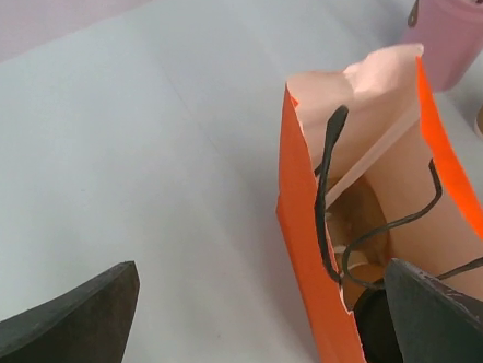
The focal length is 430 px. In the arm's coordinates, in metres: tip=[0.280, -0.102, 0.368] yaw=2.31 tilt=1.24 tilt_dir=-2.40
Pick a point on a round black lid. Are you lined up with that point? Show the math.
Round black lid: at (373, 327)
Spot straight below the gripper: (263, 338)
Offset right in the picture ≈ 0.101 m
Offset up in the picture ≈ 0.003 m
Picture right, in the arm's axes = (cos(yaw), sin(yaw)) = (cos(2.31), sin(2.31)) = (-0.674, 0.739)
Picture up, in the arm's axes = (-sin(yaw), cos(yaw)) = (-0.739, -0.674)
Move = offset right × picture right + offset up × picture up = 0.101 × (-0.674, 0.739) + 0.003 × (-0.739, -0.674) = (-0.070, 0.073) m
Goal = tip + move = (0.280, -0.102) + (-0.070, 0.073) = (0.210, -0.029) m
Length of the move = √((-0.070)² + 0.073²) = 0.101 m
Lined up (within 0.02 m)? 0.101 ≥ 0.02, so no
